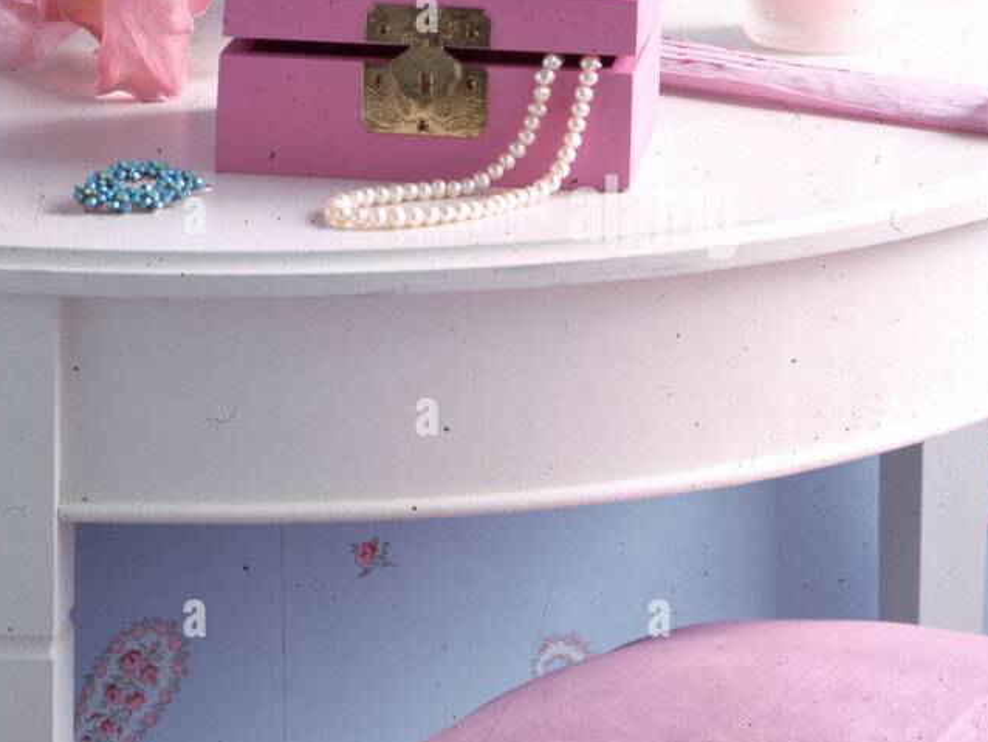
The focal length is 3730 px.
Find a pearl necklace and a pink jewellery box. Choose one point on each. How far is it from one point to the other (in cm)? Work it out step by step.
Pearl necklace: at (487, 180), depth ≈ 133.2 cm
Pink jewellery box: at (431, 45), depth ≈ 134.5 cm
Gap across the image ≈ 5.1 cm
Depth gap = 134.5 − 133.2 = 1.3 cm
Total distance = √(gap across the image² + depth gap²) = √(5.1² + 1.3²) = 5.3 cm
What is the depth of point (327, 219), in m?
1.31
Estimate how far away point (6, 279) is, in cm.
127.5
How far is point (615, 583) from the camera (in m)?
1.76
